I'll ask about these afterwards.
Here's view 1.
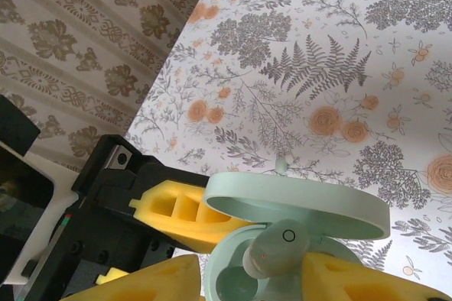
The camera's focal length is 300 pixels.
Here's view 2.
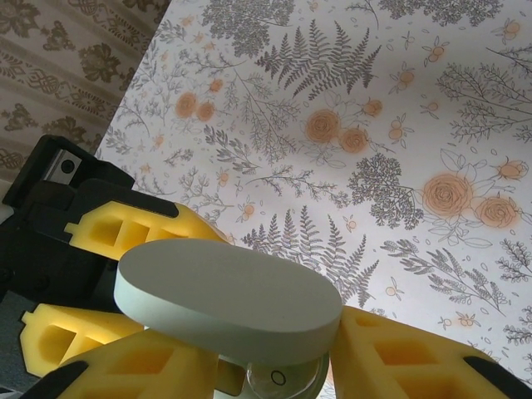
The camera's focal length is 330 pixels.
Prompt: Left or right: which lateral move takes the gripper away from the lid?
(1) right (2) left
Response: 1

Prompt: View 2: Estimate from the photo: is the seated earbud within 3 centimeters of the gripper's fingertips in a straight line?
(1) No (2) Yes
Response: 2

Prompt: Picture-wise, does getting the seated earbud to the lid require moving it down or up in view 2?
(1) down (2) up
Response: 2

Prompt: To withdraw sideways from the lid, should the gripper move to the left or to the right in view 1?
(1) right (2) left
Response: 2

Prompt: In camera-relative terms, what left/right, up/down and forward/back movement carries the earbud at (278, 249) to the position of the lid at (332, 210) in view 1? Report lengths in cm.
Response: 1.2 centimeters to the right, 1.6 centimeters up, 1.9 centimeters back

